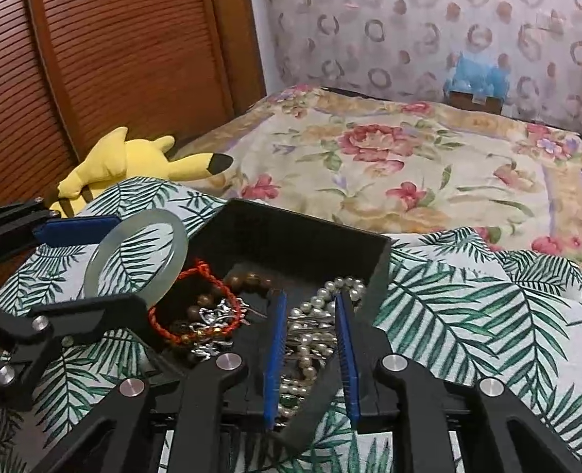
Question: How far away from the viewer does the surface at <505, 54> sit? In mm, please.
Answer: 1261

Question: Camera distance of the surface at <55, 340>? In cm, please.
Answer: 9.5

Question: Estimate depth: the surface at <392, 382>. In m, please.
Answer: 0.074

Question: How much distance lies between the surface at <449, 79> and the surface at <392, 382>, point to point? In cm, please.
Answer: 199.5

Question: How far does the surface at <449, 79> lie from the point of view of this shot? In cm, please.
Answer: 155.4

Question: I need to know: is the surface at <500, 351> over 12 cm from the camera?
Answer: yes

